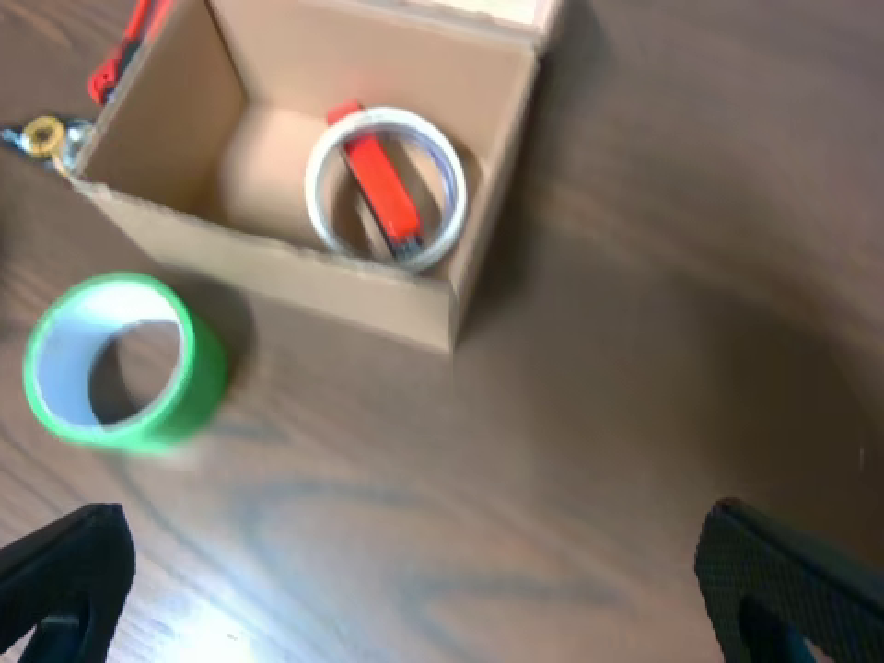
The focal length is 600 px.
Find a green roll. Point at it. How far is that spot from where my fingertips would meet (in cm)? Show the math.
Where the fingertips would meet: at (409, 548), depth: about 9.5 cm
Green roll: at (118, 301), depth: about 33.1 cm
Forward = object depth - fingertip depth = 33.1 - 9.5 = 23.6 cm
Right of the fingertips: about -16.2 cm
Down from the fingertips: about -5.0 cm
Total distance = sqrt(forward^2 + right^2 + down^2) = sqrt(23.6^2 + (-16.2)^2 + (-5.0)^2) = 29.1 cm
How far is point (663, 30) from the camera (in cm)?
41.3
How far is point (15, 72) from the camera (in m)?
0.426
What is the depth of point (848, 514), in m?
0.307
